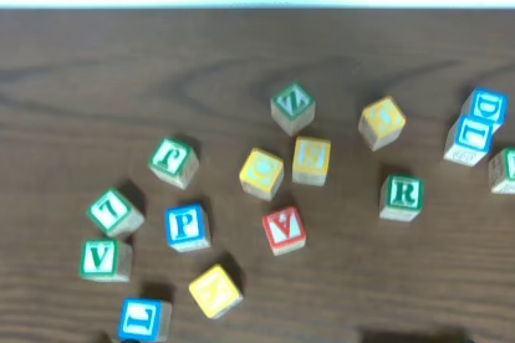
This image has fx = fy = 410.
Q: In a left-right flipped copy of this picture, which side would the yellow-topped cube at (213,290) be on relative to the green-topped cube at (291,102), right or left?
A: right
Q: In top-left-origin pixel coordinates, would checking whether the y of the green-topped cube at (291,102) is below the y of the yellow-topped cube at (213,290) numerically return true?
A: yes
Q: Were the green-topped cube at (291,102) and the yellow-topped cube at (213,290) swapped, would the camera then see the yellow-topped cube at (213,290) to the left or right of the green-topped cube at (291,102)?
A: right
